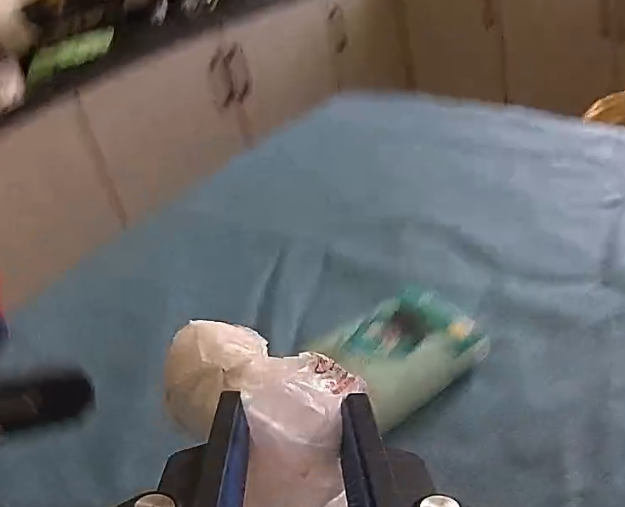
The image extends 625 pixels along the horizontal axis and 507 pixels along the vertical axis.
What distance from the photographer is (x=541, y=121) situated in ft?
1.446

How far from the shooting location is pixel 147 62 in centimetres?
102.5

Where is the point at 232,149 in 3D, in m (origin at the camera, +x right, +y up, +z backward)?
(-0.197, 0.260, -1.269)

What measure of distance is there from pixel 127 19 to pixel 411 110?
982 mm

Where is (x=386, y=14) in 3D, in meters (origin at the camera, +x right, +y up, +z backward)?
(0.248, 0.786, -1.573)

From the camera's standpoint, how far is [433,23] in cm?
156.8

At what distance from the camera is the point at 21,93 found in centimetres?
86.2

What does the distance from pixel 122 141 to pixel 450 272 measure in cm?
91.5

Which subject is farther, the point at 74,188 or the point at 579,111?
the point at 579,111

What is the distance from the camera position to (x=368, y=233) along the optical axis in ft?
1.126

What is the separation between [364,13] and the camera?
149.9cm

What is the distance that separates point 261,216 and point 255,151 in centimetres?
12.3

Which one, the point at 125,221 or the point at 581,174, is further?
the point at 125,221

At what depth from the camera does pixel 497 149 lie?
0.409 meters

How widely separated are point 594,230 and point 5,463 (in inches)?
14.77

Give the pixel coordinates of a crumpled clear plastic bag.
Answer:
[294,476]

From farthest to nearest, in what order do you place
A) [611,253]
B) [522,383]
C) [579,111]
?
[579,111] → [611,253] → [522,383]

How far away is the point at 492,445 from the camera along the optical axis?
0.653 ft
